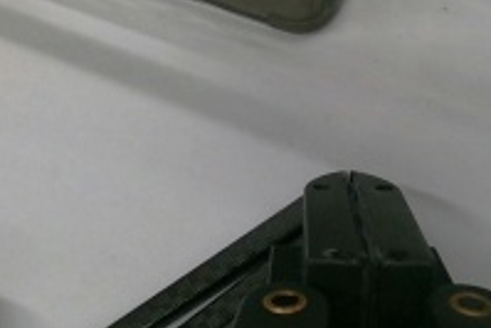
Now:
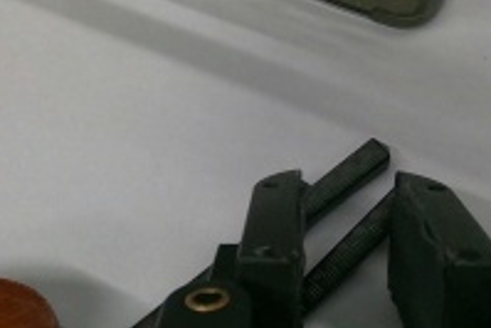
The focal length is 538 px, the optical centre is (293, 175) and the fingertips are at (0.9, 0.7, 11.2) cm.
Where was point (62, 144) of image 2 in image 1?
out of view
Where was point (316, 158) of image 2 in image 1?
[212, 161]
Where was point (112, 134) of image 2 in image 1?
[13, 140]
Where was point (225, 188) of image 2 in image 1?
[121, 190]
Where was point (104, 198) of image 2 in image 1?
[1, 204]
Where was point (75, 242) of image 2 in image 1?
out of view
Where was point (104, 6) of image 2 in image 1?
[15, 17]
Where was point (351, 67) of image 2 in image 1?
[249, 72]
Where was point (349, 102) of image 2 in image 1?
[246, 106]
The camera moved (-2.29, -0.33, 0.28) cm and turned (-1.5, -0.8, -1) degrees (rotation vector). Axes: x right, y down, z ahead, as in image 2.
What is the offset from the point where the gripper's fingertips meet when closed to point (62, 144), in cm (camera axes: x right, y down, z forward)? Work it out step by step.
Same point in image 1: out of view, so can't triangulate
Estimated depth ≈ 12.8 cm
Right of the camera = (x - centre x) * depth / focal length = (62 - 293) * 12.8 / 538 = -5.5 cm
Down from the camera = (y - centre y) * depth / focal length = (144 - 175) * 12.8 / 538 = -0.7 cm
Offset = (right, down, depth) - fingertips = (-5.5, -0.7, 12.8) - (0.9, 0.7, 11.2) = (-6.4, -1.4, 1.6) cm
Is that point where the fingertips would close? no
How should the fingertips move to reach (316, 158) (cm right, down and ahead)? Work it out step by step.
Same point in image 1: (212, 161)
Lens distortion: small
With the camera's turn undone = (212, 161) rotated by (1.5, 0.8, 1) degrees = (220, 146)
Disparity in x = 220 - 316 = -96 px
Pixels from centre = 220 - 293 = -73 px
Depth = (focal length * move right - pixels from centre * move ahead) / disparity = (538 * (-2.29) - (-73) * 0.28) / (-96) = (-1232.02 - (-20.44)) / (-96) = -1211.58 / (-96) = 12.6 cm
Right of the camera = (x - centre x) * depth / focal length = (316 - 293) * 12.6 / 538 = 0.5 cm
Down from the camera = (y - centre y) * depth / focal length = (158 - 175) * 12.6 / 538 = -0.4 cm
Offset = (right, down, depth) - fingertips = (0.5, -0.4, 12.6) - (0.9, 0.7, 11.2) = (-0.4, -1.1, 1.4) cm
Is that point where the fingertips would close? no
